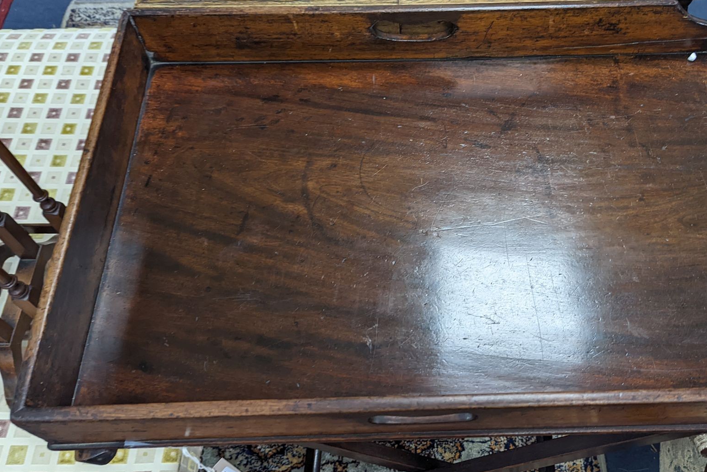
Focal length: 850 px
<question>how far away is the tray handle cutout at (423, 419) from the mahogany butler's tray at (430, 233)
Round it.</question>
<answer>20 centimeters</answer>
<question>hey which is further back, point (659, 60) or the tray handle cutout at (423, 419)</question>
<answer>point (659, 60)</answer>
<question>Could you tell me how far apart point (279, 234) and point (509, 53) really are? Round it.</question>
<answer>33 centimeters</answer>
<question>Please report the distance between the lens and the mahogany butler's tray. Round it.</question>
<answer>85 centimeters</answer>
